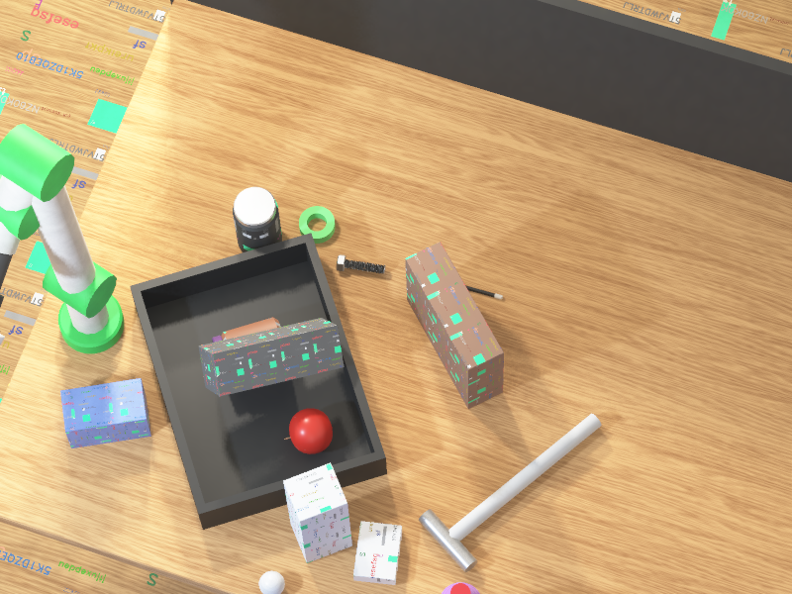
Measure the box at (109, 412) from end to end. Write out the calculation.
True size ≈ 12.9 cm
Endpoints: (64, 419), (146, 407)
Size in pixels = √((146 − 64)² + (419 − 407)²) = 83 px
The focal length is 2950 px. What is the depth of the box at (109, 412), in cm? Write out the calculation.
Depth = focal length × true size / size in pixels = 2950 × 12.9 / 83 = 458.5 cm
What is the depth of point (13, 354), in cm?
553.2
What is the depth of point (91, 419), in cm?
456.9
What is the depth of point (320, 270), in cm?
466.2
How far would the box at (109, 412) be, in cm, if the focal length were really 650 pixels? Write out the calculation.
Depth = focal length × true size / size in pixels = 650 × 12.9 / 83 = 101.0 cm
